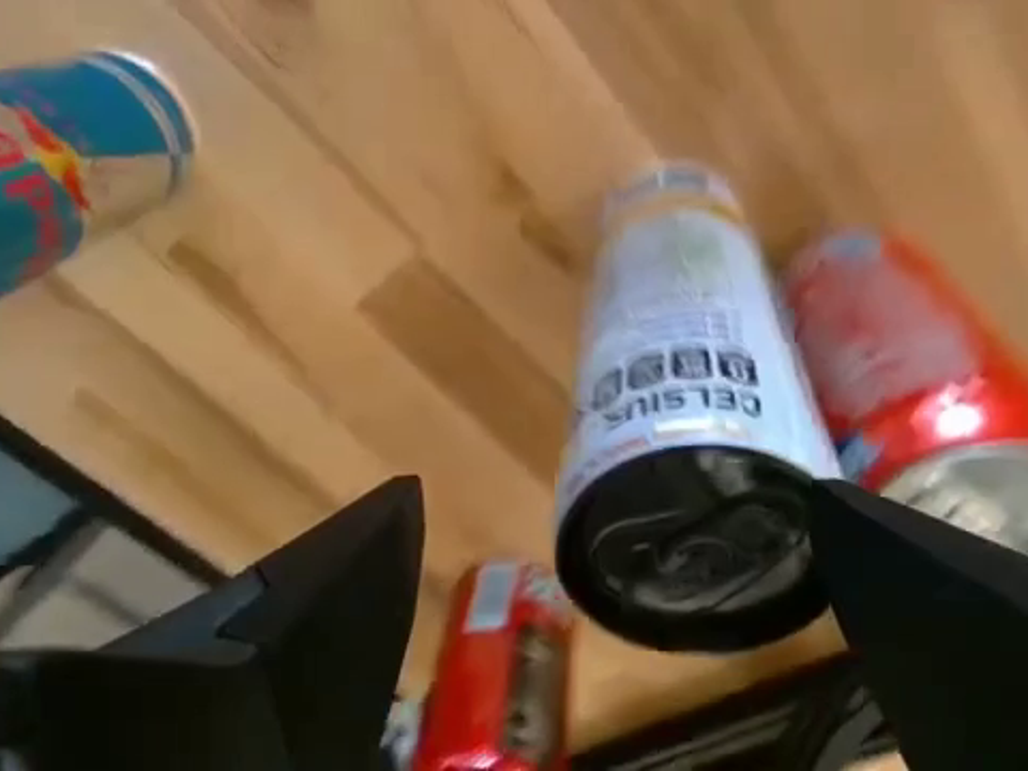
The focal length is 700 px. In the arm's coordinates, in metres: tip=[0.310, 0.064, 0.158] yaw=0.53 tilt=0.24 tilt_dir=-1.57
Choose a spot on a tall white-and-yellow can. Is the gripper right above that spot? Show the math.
Tall white-and-yellow can: at (694, 407)
Where the gripper would land: (638, 445)
Gap right in the picture ≈ 0.010 m
Gap up in the picture ≈ 0.005 m
Picture right, in the arm's axes = (cos(yaw), sin(yaw)) = (cos(0.53), sin(0.53)) = (0.863, 0.506)
Picture up, in the arm's axes = (-sin(yaw), cos(yaw)) = (-0.506, 0.863)
Move = gap right × picture right + gap up × picture up = 0.010 × (0.863, 0.506) + 0.005 × (-0.506, 0.863) = (0.006, 0.009) m
New position = tip + move = (0.310, 0.064) + (0.006, 0.009) = (0.316, 0.073) m
Length of the move = √(0.006² + 0.009²) = 0.011 m
Lined up (within 0.02 m)? 0.011 < 0.02, so yes
